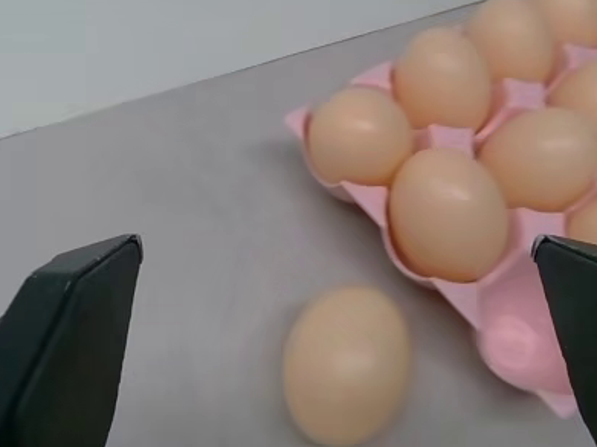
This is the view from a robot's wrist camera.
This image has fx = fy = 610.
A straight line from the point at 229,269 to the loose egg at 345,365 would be 6.0 centimeters long.
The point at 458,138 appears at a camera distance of 22.1 centimeters.
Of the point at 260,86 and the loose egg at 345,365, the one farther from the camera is the point at 260,86.
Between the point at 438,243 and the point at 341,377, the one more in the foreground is the point at 341,377.
